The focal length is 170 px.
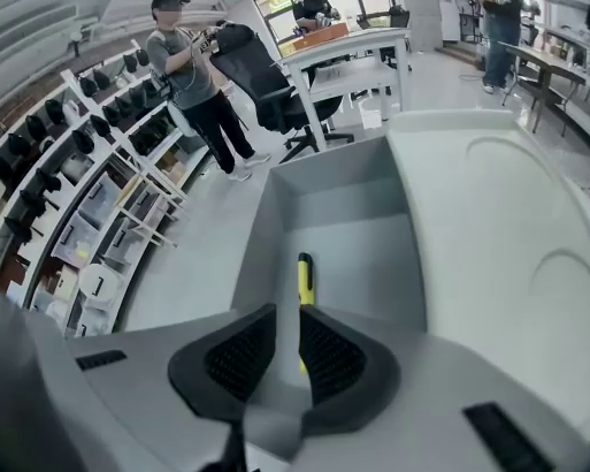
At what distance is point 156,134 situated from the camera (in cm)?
143.1

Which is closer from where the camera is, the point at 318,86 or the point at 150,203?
the point at 318,86

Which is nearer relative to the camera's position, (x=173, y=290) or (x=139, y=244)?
(x=173, y=290)

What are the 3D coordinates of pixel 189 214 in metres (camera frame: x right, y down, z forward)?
(-1.132, -0.212, 1.656)

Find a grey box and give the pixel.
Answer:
(365,249)

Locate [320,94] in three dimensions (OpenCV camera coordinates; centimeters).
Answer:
(13.5, -71.0, 71.0)

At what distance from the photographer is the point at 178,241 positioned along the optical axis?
4.890 feet

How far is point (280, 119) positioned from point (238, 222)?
808mm

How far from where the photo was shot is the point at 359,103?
5.309ft

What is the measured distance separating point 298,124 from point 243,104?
2.997 m

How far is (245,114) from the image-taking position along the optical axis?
2.874 meters

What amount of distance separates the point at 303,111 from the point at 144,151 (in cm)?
175.2

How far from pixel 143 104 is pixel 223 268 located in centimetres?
211.3

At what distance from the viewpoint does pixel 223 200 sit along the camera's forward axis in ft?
5.061

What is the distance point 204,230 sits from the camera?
1.421 meters

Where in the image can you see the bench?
(512, 275)

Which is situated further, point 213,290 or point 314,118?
point 213,290

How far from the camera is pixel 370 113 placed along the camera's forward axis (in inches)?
56.81

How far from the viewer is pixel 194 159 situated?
6.881 ft
